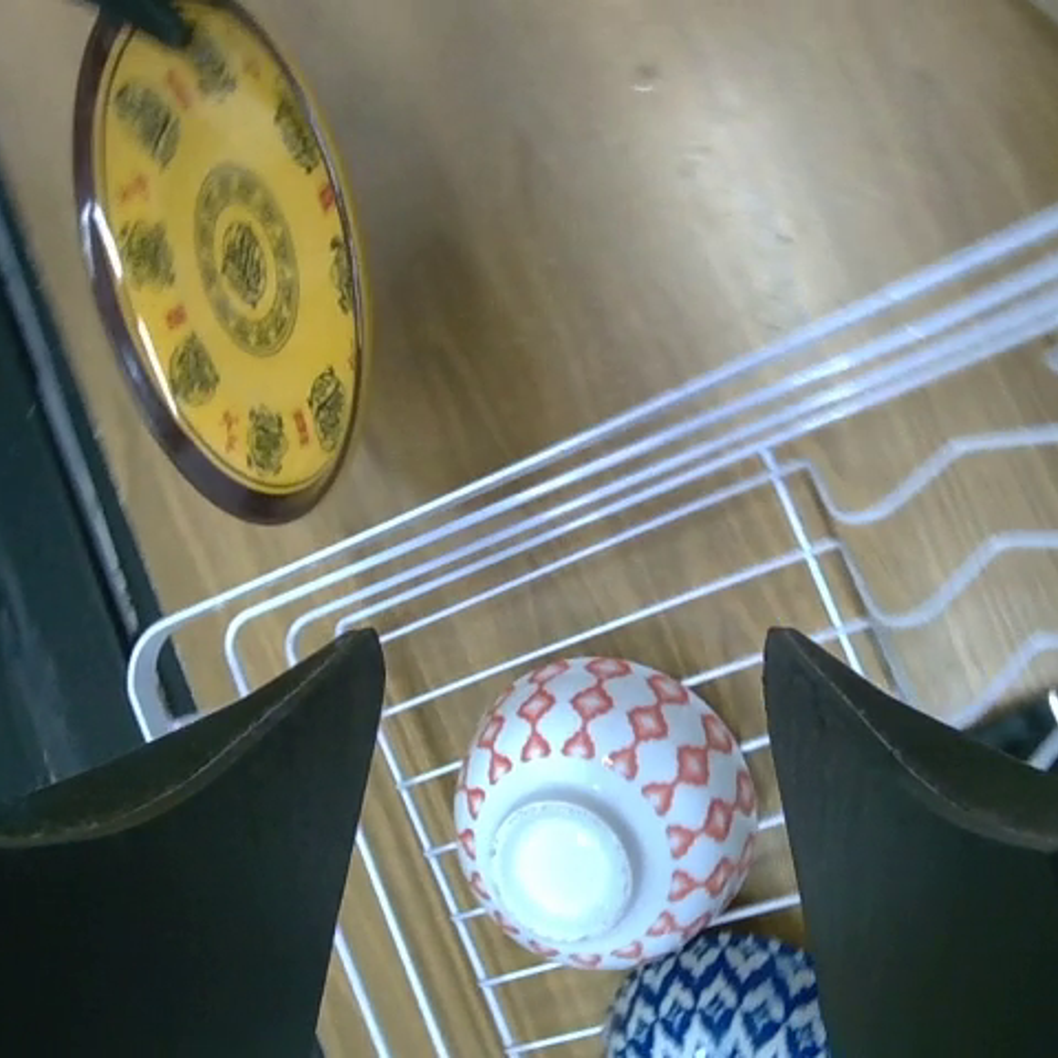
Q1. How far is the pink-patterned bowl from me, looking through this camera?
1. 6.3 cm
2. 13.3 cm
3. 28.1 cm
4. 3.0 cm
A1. 3

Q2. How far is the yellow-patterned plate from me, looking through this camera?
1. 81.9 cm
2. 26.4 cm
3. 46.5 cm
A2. 2

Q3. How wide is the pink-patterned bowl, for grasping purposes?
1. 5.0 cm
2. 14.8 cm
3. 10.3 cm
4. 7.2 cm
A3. 3

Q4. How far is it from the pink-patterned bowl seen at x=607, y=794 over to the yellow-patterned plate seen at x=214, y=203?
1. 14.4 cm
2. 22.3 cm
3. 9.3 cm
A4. 2

